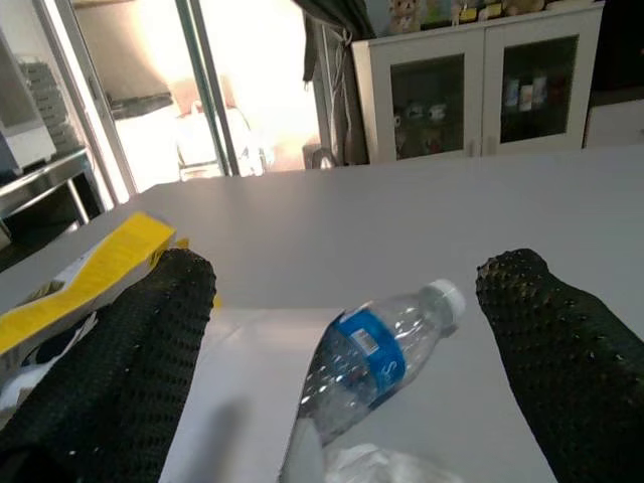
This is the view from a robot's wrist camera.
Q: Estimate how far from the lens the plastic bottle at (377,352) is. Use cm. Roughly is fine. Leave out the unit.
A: 21
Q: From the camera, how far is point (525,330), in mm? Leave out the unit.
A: 82
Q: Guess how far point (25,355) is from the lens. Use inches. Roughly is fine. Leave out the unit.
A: 8
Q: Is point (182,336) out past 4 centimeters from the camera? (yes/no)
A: Yes
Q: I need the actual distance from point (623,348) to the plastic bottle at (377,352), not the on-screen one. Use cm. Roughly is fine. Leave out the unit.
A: 15
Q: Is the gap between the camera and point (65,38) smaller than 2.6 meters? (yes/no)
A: Yes
